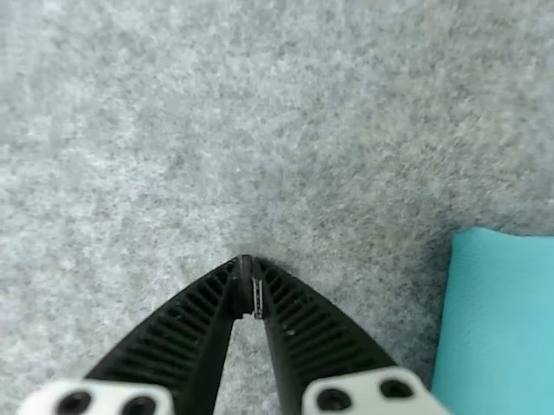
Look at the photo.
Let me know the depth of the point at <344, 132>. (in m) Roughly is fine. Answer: 0.11 meters
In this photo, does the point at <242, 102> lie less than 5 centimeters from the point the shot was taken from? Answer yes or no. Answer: no
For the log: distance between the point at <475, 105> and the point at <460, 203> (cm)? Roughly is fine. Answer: 3 centimeters
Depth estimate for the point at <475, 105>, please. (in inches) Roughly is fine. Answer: 4 inches
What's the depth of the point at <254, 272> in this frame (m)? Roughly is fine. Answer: 0.12 meters
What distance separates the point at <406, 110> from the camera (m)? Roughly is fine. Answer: 0.11 meters
